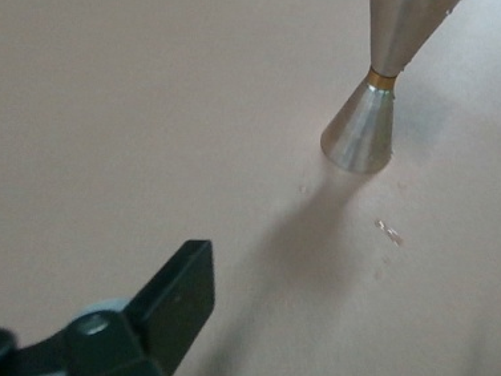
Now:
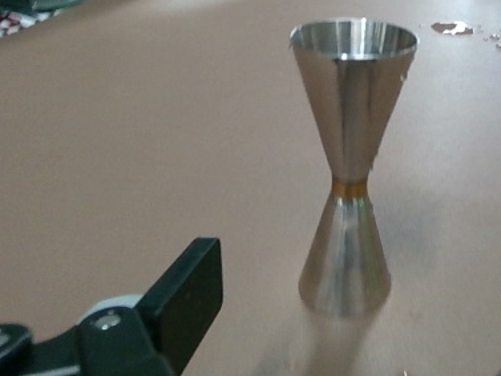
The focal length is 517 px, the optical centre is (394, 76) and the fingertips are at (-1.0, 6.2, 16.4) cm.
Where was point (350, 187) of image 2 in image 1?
[382, 79]
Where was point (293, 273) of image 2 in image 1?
[319, 126]
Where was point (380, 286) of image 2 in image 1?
[382, 157]
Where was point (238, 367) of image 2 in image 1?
[265, 178]
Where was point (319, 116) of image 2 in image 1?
[375, 22]
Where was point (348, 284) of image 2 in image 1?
[359, 149]
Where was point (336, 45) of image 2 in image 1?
out of view
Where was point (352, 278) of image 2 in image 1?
[363, 145]
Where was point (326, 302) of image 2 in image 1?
[338, 156]
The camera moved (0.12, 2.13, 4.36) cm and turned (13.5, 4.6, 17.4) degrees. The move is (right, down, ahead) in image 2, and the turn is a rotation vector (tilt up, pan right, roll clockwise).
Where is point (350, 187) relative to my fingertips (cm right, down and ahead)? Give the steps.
Match in image 1: (382, 79)
Lens distortion: small
Without the rotation = (382, 79) rotated by (-13.5, -4.6, -17.4) degrees = (360, 212)
Shift in y = 212 - 187 = 25 px
Pixels from centre = 212 - 76 = 136 px
Depth = (focal length · move down - pixels from centre · move ahead) / shift = (517 · 2.13 - 136 · 4.36) / 25 = (1101.21 - 592.96) / 25 = 508.25 / 25 = 20.3 cm
Right of the camera = (x - centre x) · depth / focal length = (350 - 394) · 20.3 / 517 = -1.7 cm
Down from the camera = (y - centre y) · depth / focal length = (187 - 76) · 20.3 / 517 = 4.4 cm
From the fingertips = (right, down, depth) - fingertips = (-1.7, 4.4, 20.3) - (-1.0, 6.2, 16.4) = (-0.7, -1.8, 3.9) cm
Between the fingers? no
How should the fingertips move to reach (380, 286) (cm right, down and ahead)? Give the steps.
Match in image 1: (382, 157)
Lens distortion: small
Without the rotation = (382, 157) rotated by (-13.5, -4.6, -17.4) degrees = (384, 294)
Shift in y = 294 - 286 = 8 px, too small to triangulate
Depth ≈ 22.7 cm
Right of the camera = (x - centre x) · depth / focal length = (380 - 394) · 22.7 / 517 = -0.6 cm
Down from the camera = (y - centre y) · depth / focal length = (286 - 76) · 22.7 / 517 = 9.2 cm
From the fingertips = (right, down, depth) - fingertips = (-0.6, 9.2, 22.7) - (-1.0, 6.2, 16.4) = (0.4, 3.0, 6.3) cm
Between the fingers? no
